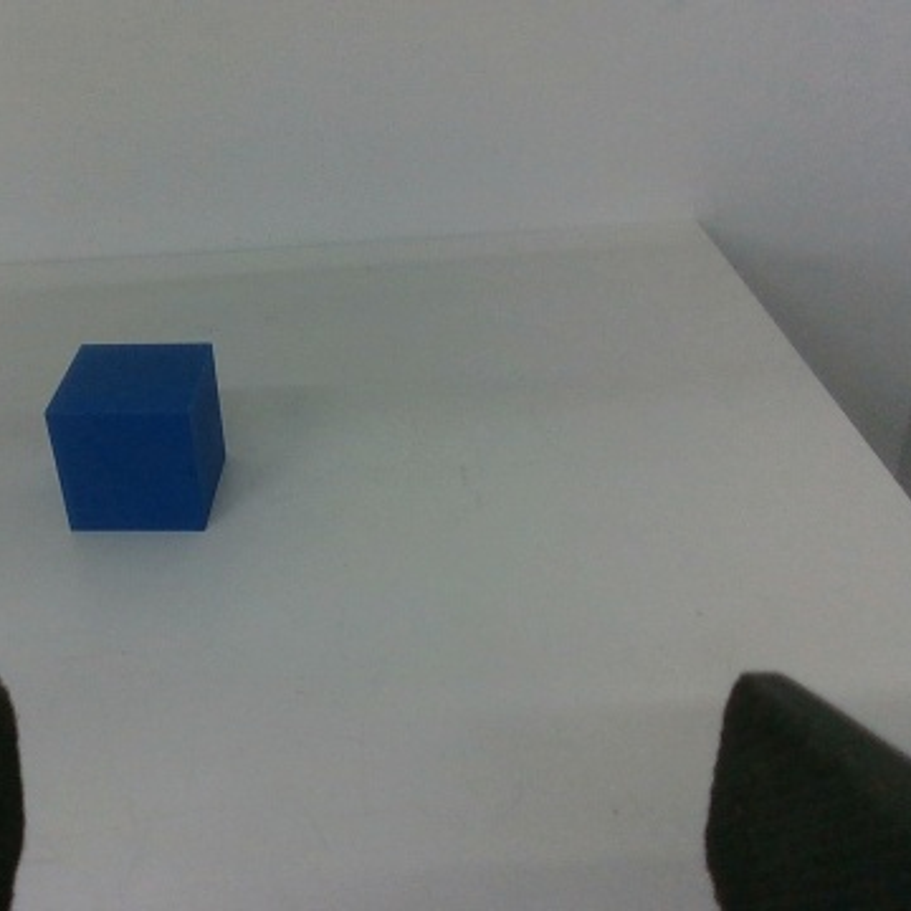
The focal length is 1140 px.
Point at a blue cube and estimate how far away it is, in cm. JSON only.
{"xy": [132, 416], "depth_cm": 38.3}
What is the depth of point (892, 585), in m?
0.36
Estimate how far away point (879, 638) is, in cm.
34.6
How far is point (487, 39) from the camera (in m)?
0.57
